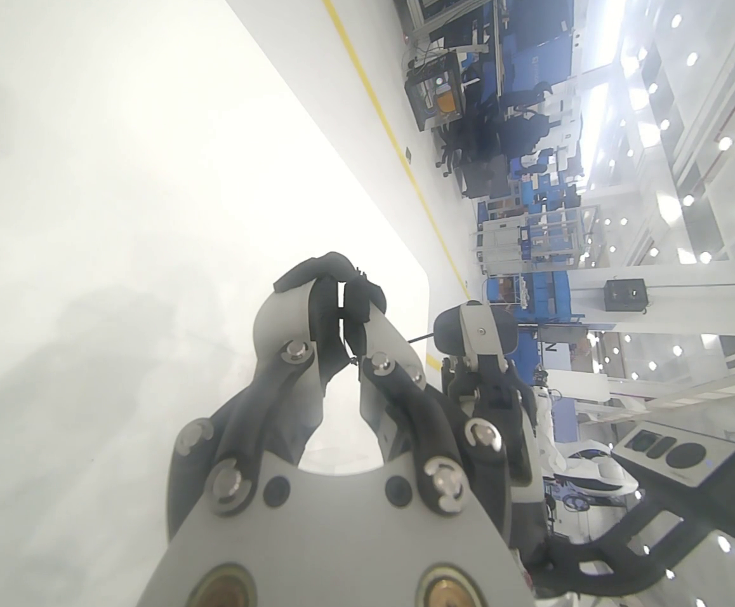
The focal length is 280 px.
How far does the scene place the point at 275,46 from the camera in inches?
44.86

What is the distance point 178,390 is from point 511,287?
6.818 m

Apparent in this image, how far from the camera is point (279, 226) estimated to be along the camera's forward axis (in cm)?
29.1

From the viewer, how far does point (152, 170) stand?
181mm

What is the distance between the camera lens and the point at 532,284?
20.165 ft

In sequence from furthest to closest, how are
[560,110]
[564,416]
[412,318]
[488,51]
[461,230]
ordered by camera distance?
[564,416]
[461,230]
[560,110]
[488,51]
[412,318]

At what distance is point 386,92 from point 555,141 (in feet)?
9.690

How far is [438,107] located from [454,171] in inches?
64.16

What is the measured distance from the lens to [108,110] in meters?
0.159

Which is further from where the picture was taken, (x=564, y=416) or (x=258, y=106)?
(x=564, y=416)

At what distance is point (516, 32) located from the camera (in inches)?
89.63

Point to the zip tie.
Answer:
(422, 336)

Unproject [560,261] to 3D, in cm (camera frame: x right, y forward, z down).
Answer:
(360.7, 564.6, -81.4)

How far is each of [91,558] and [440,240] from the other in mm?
3476

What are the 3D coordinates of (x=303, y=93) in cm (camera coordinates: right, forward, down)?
(-31.7, 129.3, -102.0)

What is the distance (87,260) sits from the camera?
151 mm

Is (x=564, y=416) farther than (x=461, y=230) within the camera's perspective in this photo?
Yes

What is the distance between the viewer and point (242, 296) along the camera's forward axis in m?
0.249
